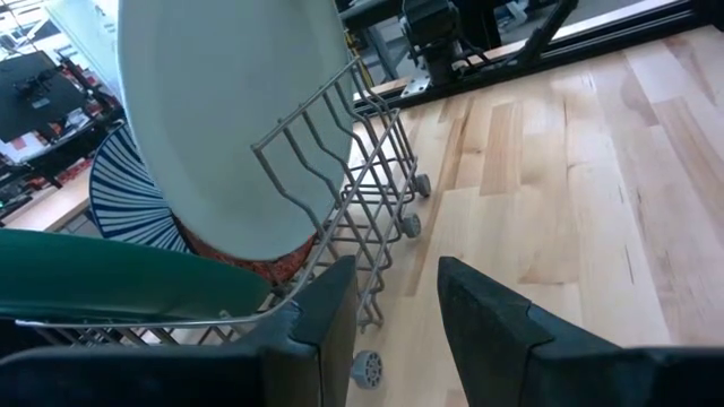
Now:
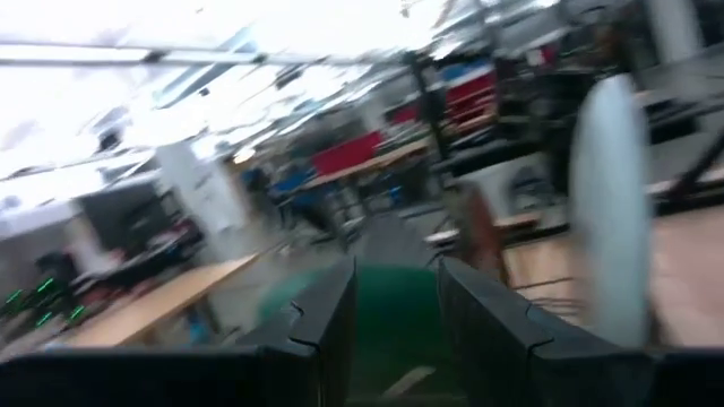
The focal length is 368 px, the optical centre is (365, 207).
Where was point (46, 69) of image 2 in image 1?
out of view
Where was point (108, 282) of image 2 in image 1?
[23, 173]
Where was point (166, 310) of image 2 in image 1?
[84, 199]
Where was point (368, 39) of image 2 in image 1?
out of view
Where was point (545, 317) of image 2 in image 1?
on the gripper
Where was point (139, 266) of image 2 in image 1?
[55, 152]
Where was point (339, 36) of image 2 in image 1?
out of view
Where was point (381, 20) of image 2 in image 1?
out of view
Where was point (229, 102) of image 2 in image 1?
out of view
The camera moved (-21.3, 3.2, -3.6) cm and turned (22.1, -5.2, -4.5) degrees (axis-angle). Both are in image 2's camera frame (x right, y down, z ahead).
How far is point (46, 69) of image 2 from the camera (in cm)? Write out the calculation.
In image 1: out of view, so can't triangulate
Depth ≈ 345.8 cm
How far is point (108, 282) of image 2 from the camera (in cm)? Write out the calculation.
In image 1: (23, 173)
Lens distortion: small
With the camera's turn undone = (23, 173) rotated by (-22.1, 5.2, 4.5) degrees = (71, 290)
Shift in x = 71 - 108 = -37 px
Pixels from centre = 71 - 365 = -294 px
Depth = (focal length · move right - pixels from centre · move ahead) / shift = (368 · (-21.3) - (-294) · (-3.6)) / (-37) = (-7838.4 - 1058.4) / (-37) = -8896.8 / (-37) = 240.5 cm
